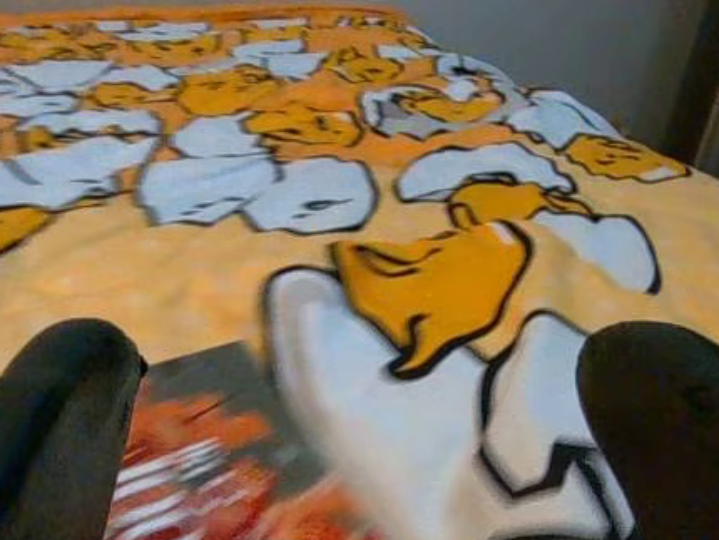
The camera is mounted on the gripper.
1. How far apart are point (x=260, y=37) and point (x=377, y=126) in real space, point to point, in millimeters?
414 millimeters.
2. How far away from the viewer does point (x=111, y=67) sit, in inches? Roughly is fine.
32 inches.
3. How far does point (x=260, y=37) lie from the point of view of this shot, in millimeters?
962 millimeters.
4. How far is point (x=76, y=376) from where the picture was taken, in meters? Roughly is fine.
0.08 meters.
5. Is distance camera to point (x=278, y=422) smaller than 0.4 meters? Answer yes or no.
Yes.
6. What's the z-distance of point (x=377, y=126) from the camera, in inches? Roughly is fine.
25 inches.
